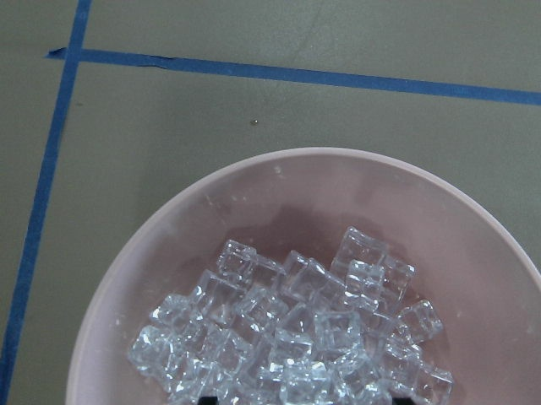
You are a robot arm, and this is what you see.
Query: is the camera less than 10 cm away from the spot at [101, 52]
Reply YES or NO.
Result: NO
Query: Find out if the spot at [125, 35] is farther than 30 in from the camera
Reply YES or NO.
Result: NO
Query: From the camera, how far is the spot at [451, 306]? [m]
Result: 0.214
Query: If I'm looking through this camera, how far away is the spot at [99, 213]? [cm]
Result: 26.2
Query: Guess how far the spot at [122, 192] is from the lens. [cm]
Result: 26.5
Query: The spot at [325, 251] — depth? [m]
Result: 0.238
